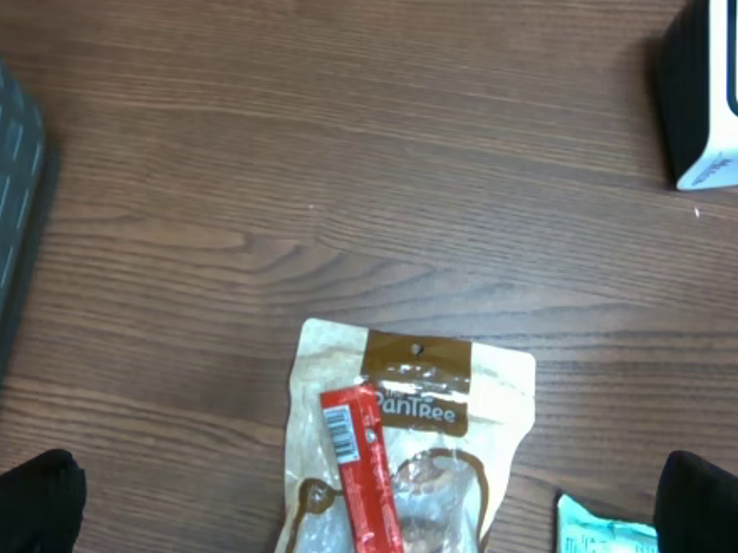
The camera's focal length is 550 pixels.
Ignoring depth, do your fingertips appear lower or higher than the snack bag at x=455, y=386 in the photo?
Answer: lower
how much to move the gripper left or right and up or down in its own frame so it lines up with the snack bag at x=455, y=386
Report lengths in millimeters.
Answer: 58 mm right, then 132 mm down
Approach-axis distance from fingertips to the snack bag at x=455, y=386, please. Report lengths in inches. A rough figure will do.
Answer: roughly 8 in
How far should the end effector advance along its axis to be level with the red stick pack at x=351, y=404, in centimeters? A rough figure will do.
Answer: roughly 19 cm
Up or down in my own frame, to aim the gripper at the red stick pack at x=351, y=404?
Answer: down
